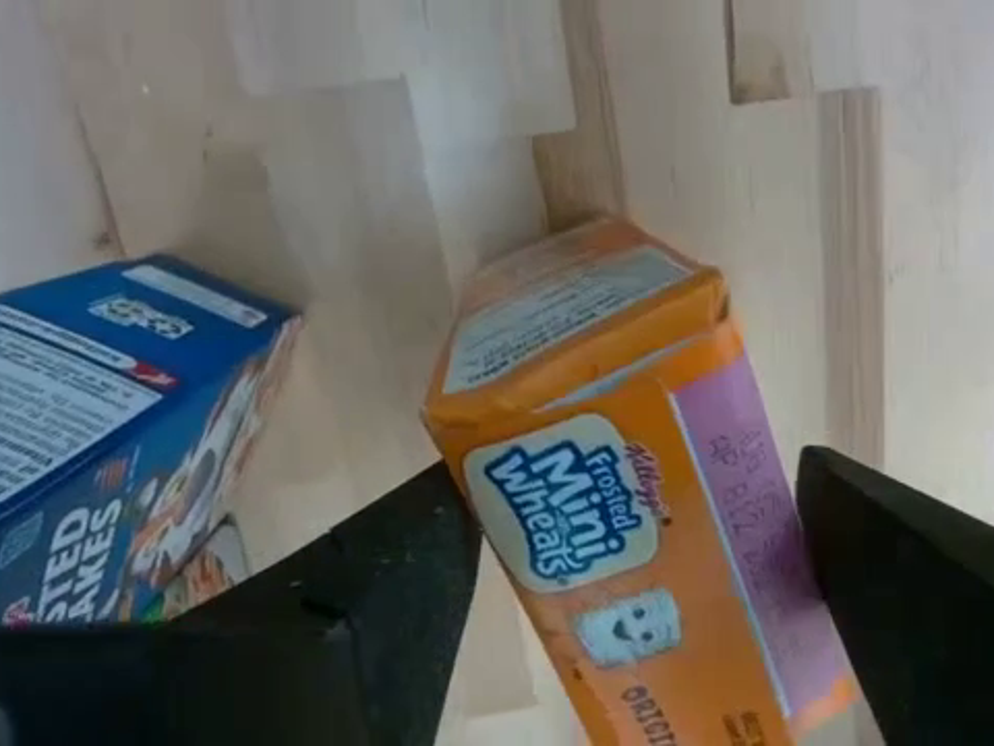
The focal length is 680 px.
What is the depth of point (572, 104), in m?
0.19
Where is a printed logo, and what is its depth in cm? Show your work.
Pixel: (568, 521)
Opposite edges: (488, 532), (637, 480)
Apparent size = √((637 − 488)² + (532 − 480)²) = 158 px
Real size ≈ 2.1 cm
Distance from the camera = focal length × real size / apparent size = 680 × 2.1 / 158 = 9.0 cm
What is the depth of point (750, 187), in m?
0.20
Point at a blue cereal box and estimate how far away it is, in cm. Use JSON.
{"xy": [112, 365], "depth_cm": 12.7}
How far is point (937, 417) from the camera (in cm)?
22.3
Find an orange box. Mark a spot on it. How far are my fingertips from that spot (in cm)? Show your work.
Where the fingertips would meet: at (659, 484), depth ≈ 10.9 cm
Orange box: at (595, 421), depth ≈ 8.2 cm
Forward = object depth − fingertip depth = 8.2 − 10.9 = -2.7 cm
Right of the fingertips ≈ -1.0 cm
Down from the fingertips ≈ -1.2 cm
Distance = √(forward² + right² + down²) = √((-2.7)² + (-1.0)² + (-1.2)²) = 3.1 cm
